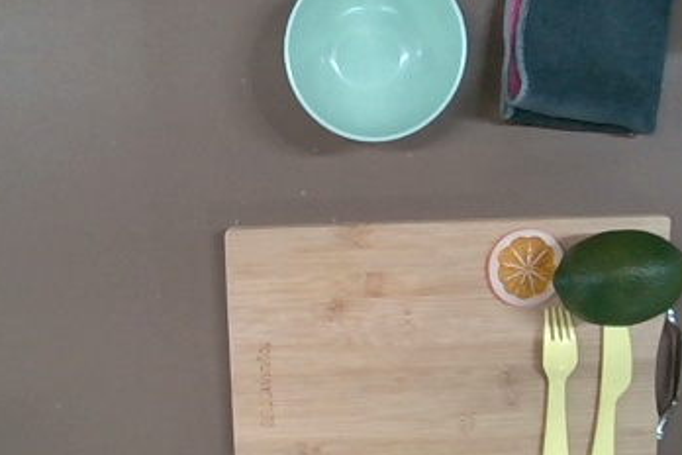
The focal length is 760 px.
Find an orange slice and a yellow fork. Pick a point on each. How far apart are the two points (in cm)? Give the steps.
Orange slice: pixel (528, 255), depth ~ 55.7 cm
Yellow fork: pixel (557, 324), depth ~ 56.4 cm
Gap across the image ~ 5.7 cm
Depth gap = 56.4 - 55.7 = 0.7 cm
Straight-line distance = sqrt(gap across the image**2 + depth gap**2) = sqrt(5.7**2 + 0.7**2) = 5.7 cm
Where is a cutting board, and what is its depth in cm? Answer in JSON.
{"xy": [392, 387], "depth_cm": 58.2}
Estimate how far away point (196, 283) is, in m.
0.584
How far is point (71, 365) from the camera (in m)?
0.596
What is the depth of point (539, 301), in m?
0.563
